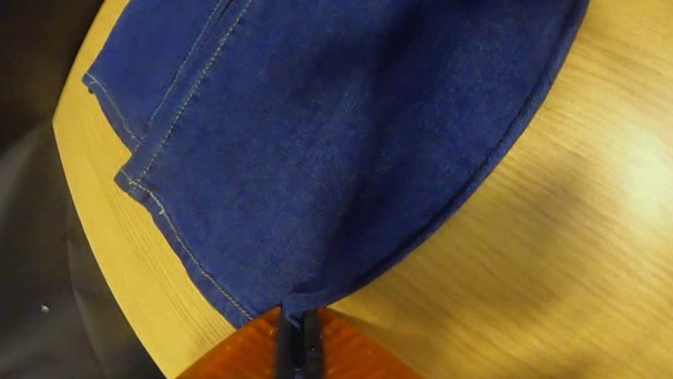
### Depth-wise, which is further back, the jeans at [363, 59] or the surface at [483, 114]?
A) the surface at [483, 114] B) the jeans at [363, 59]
B) the jeans at [363, 59]

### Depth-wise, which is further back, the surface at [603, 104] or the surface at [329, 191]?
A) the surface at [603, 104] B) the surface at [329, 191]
B) the surface at [329, 191]

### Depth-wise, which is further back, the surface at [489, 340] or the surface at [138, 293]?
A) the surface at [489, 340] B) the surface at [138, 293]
B) the surface at [138, 293]

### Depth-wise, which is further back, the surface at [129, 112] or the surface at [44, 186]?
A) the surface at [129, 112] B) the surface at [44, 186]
B) the surface at [44, 186]

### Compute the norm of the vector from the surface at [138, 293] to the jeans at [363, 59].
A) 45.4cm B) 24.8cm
B) 24.8cm

